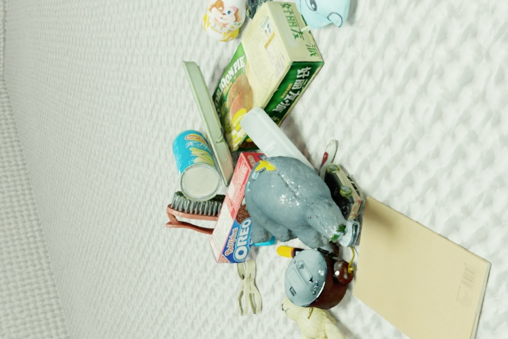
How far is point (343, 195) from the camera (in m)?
0.829
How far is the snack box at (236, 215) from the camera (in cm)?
105.5
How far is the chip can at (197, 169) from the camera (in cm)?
113.0
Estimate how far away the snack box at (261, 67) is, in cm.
95.9
